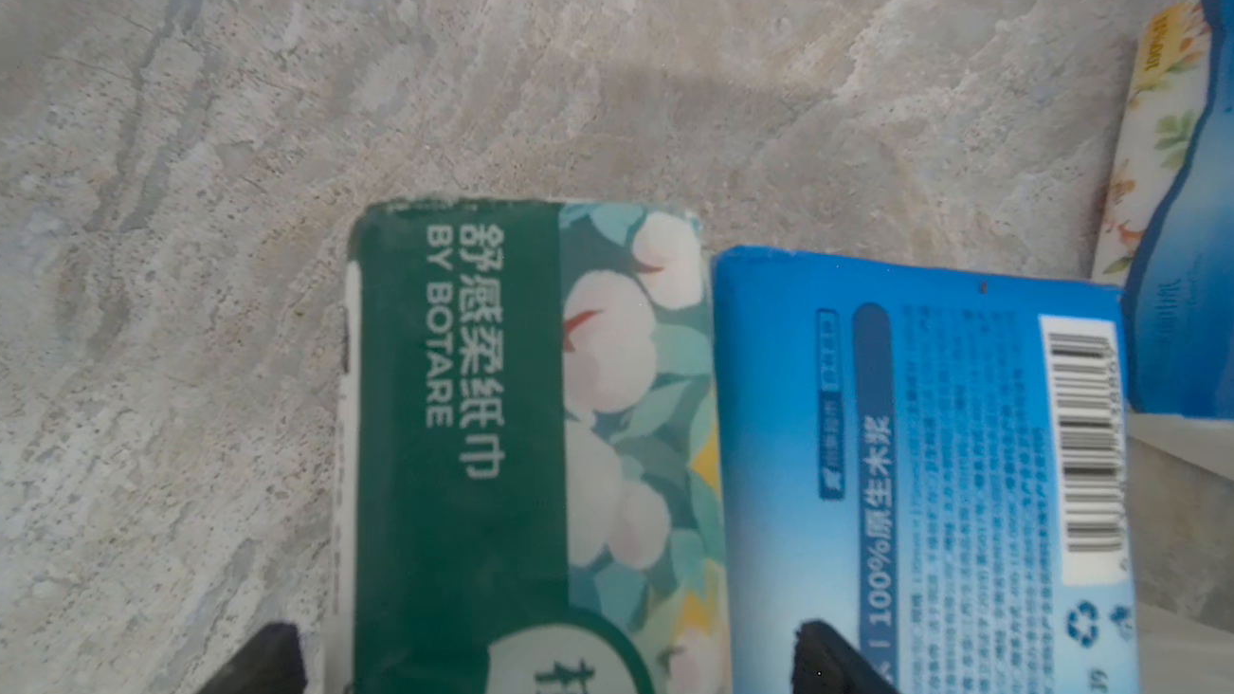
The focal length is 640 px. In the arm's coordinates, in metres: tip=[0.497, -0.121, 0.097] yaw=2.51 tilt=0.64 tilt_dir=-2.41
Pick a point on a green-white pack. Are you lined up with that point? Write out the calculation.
Green-white pack: at (491, 495)
Spot straight below the gripper: (550, 646)
Offset right in the picture ≈ -0.009 m
Offset up in the picture ≈ 0.023 m
Picture right, in the arm's axes = (cos(yaw), sin(yaw)) = (cos(2.51), sin(2.51)) = (-0.807, 0.590)
Picture up, in the arm's axes = (-sin(yaw), cos(yaw)) = (-0.590, -0.807)
Move = offset right × picture right + offset up × picture up = -0.009 × (-0.807, 0.590) + 0.023 × (-0.590, -0.807) = (-0.006, -0.024) m
New position = tip + move = (0.497, -0.121) + (-0.006, -0.024) = (0.491, -0.145) m
Length of the move = √((-0.006)² + (-0.024)²) = 0.025 m
Lined up (within 0.02 m)? 0.025 ≥ 0.02, so no
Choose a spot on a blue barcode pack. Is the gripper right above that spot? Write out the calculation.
Blue barcode pack: at (922, 495)
Spot straight below the gripper: (550, 646)
Offset right in the picture ≈ 0.069 m
Offset up in the picture ≈ 0.018 m
Picture right, in the arm's axes = (cos(yaw), sin(yaw)) = (cos(2.51), sin(2.51)) = (-0.807, 0.590)
Picture up, in the arm's axes = (-sin(yaw), cos(yaw)) = (-0.590, -0.807)
Move = offset right × picture right + offset up × picture up = 0.069 × (-0.807, 0.590) + 0.018 × (-0.590, -0.807) = (-0.066, 0.026) m
New position = tip + move = (0.497, -0.121) + (-0.066, 0.026) = (0.431, -0.095) m
Length of the move = √((-0.066)² + 0.026²) = 0.071 m
Lined up (within 0.02 m)? 0.071 ≥ 0.02, so no
